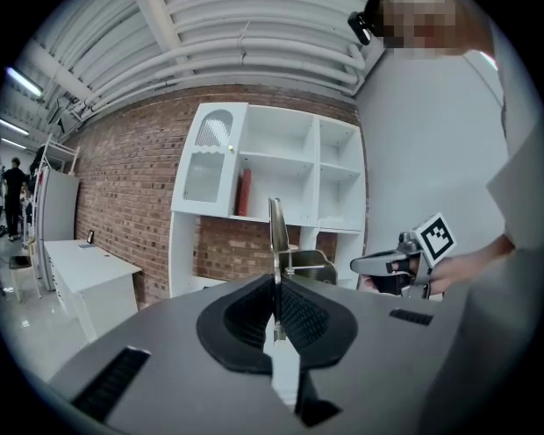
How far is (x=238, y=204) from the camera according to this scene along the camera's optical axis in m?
0.666

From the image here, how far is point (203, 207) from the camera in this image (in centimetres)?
56.1

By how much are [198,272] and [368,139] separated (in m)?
1.795

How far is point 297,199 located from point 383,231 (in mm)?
695

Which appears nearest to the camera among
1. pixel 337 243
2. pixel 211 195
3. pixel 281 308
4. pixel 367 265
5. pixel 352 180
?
pixel 281 308

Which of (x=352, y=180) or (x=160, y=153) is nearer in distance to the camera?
(x=352, y=180)

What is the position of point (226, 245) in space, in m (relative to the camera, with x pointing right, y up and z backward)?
(-0.309, -0.191, -0.875)

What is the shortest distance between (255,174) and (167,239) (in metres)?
0.824

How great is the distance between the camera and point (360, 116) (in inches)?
39.04

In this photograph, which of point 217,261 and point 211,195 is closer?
point 211,195

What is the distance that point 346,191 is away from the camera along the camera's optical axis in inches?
30.52

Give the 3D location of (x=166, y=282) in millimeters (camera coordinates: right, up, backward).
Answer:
(-836, -526, -834)

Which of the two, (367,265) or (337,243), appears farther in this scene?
(337,243)

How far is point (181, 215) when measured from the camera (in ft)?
2.050

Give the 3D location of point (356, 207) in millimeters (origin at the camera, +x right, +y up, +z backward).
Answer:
(479, 54, -673)

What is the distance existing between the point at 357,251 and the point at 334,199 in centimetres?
38.4

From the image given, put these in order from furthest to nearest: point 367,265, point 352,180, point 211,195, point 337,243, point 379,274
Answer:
point 337,243
point 352,180
point 211,195
point 367,265
point 379,274

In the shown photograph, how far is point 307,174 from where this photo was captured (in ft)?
2.361

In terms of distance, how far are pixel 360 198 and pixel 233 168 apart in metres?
0.679

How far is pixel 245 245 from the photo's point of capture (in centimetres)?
88.3

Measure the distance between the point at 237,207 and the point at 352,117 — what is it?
139.3cm

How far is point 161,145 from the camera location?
0.857m

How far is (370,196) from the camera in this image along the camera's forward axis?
946 mm
